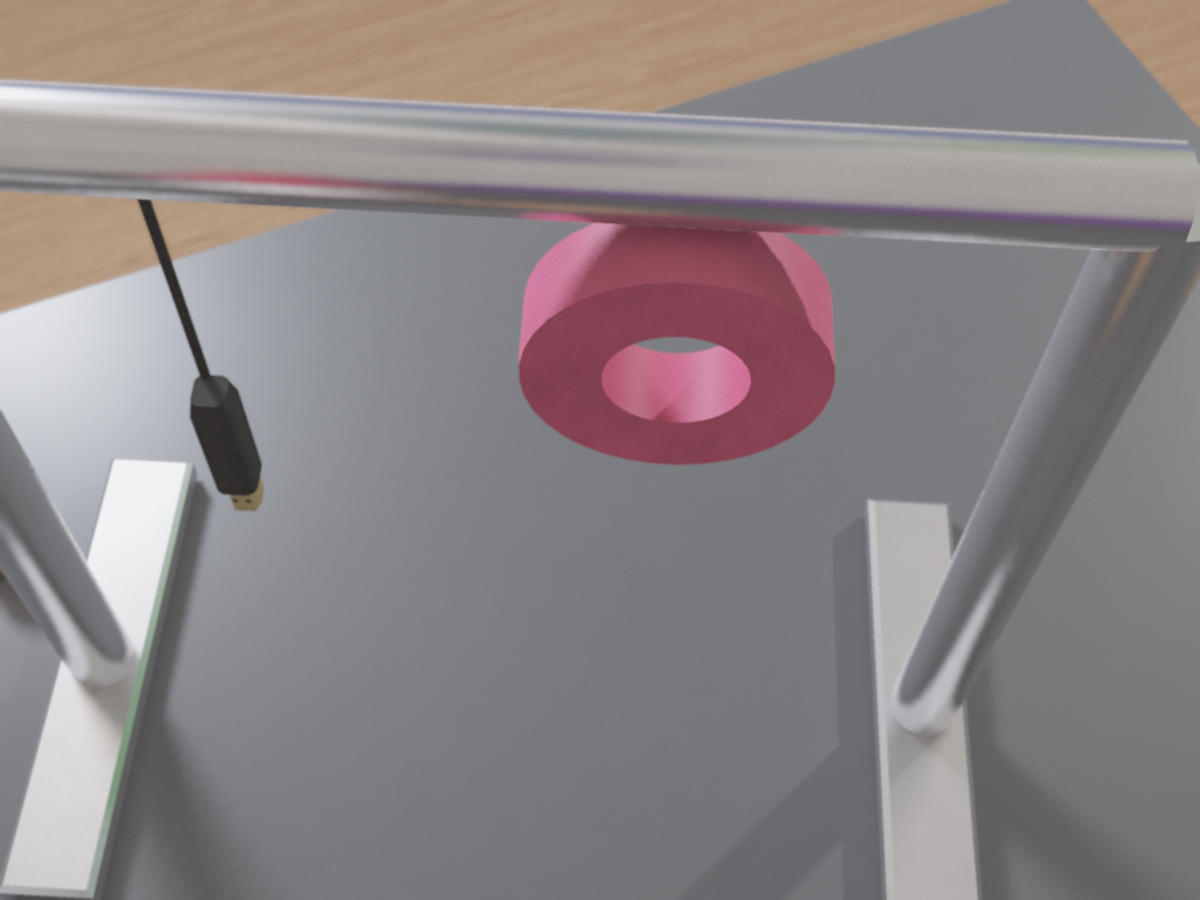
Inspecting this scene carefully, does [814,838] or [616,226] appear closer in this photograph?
[616,226]

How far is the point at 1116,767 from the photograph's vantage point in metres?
0.514

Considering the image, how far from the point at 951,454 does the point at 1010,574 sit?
175 mm

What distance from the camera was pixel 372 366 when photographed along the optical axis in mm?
597

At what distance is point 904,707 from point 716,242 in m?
0.243

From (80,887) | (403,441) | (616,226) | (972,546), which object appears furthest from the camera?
(403,441)

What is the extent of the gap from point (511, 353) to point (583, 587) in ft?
0.351

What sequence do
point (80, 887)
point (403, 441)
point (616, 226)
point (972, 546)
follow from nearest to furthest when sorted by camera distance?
1. point (616, 226)
2. point (972, 546)
3. point (80, 887)
4. point (403, 441)

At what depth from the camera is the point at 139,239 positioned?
1.637 m

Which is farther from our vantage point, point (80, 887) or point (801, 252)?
point (80, 887)

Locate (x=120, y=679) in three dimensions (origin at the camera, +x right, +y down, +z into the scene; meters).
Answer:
(-0.161, 0.077, 0.512)

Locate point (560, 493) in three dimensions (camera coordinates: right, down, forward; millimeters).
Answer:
(-15, 16, 568)

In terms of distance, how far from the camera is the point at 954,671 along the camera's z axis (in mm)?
463

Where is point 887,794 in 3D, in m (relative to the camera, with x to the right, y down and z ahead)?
(0.093, 0.112, 0.496)

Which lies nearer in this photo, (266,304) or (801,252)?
(801,252)

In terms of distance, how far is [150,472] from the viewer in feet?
1.821

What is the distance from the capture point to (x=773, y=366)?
0.322 meters

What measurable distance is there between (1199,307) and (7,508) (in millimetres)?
460

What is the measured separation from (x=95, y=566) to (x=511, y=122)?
0.308 m

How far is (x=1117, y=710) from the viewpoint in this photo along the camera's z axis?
0.525m

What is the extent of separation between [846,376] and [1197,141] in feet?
0.686

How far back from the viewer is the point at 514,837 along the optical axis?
1.632 feet

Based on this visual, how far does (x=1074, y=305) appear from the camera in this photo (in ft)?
1.072
